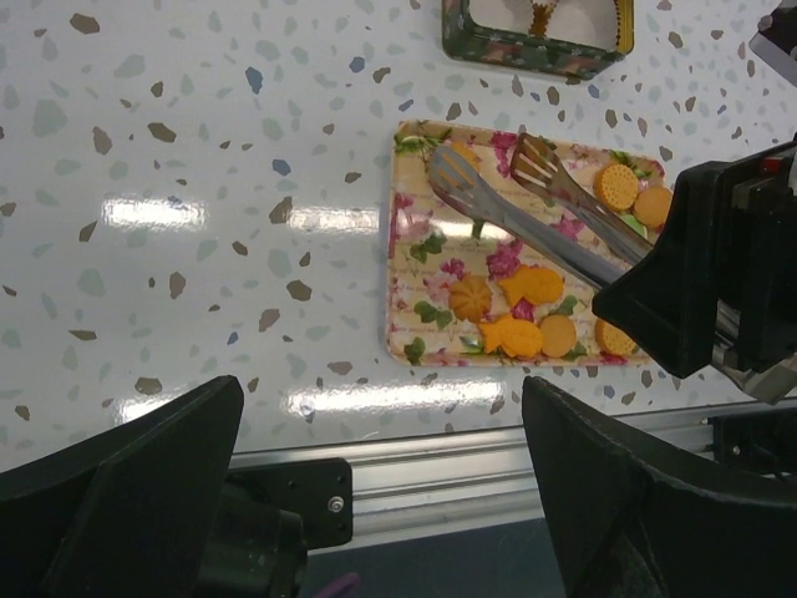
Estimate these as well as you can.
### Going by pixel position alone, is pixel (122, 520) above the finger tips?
No.

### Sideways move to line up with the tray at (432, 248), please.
Measured left/right from the fingertips, the tray at (432, 248) sits 3.3 cm right.

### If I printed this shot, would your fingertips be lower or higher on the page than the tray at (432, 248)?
In the shot, the fingertips appear lower than the tray at (432, 248).

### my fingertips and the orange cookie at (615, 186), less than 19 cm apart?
no

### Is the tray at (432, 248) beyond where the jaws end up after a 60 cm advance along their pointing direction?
no

